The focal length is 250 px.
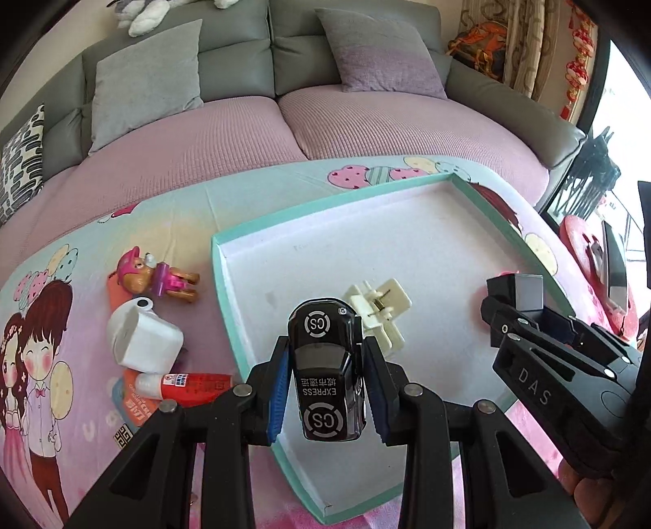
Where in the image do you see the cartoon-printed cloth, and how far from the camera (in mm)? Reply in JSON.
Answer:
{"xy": [261, 195], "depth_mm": 273}

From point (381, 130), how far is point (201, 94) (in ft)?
1.921

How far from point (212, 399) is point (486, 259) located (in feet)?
0.916

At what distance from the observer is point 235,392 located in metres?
0.077

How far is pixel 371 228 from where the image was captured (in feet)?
0.793

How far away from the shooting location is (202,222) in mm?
247

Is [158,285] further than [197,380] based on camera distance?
Yes

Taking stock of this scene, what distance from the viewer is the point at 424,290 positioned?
0.671ft

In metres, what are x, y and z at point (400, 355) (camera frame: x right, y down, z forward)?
(0.056, 0.055, 0.174)

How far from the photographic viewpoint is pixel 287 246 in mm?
227

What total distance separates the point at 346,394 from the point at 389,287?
77 millimetres

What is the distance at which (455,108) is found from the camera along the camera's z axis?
58.2 cm

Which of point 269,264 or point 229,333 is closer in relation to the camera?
point 229,333

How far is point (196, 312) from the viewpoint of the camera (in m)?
0.192

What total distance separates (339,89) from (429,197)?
1.880ft

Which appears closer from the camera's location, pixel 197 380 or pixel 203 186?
pixel 197 380

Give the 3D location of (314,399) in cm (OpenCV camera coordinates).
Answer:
(-0.4, 5.1, 9.8)

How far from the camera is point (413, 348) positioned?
176 millimetres
